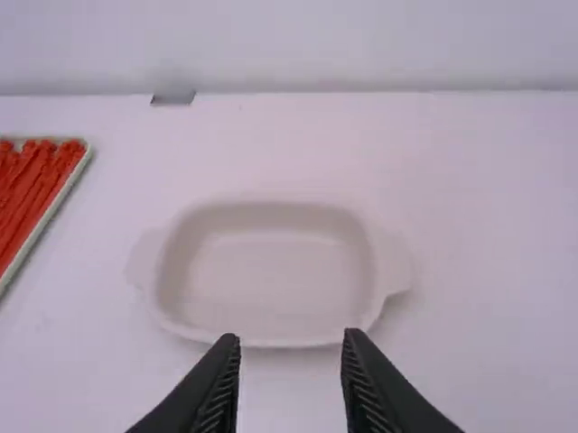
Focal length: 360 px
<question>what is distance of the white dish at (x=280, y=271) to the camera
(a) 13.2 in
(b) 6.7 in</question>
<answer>a</answer>
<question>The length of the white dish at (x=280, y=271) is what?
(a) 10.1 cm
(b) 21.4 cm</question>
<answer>b</answer>
